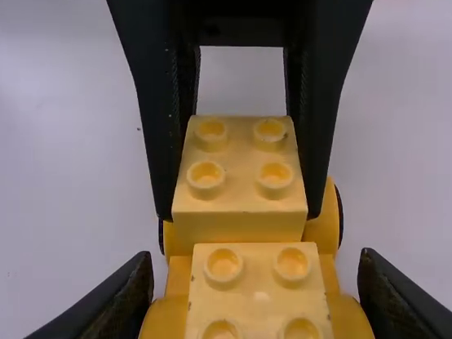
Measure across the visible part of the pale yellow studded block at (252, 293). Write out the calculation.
True size ≈ 3.0 cm
Opposite edges: (189, 293), (325, 293)
Apparent size = 325 - 189 = 136 px
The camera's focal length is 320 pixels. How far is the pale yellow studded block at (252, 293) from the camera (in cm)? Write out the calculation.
Depth = focal length × true size / apparent size = 320 × 3.0 / 136 = 7.1 cm
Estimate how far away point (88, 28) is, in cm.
25.2
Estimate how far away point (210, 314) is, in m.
0.067
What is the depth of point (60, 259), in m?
0.116
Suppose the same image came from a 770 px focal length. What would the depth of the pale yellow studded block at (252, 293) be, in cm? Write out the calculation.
Depth = focal length × true size / apparent size = 770 × 3.0 / 136 = 17.0 cm
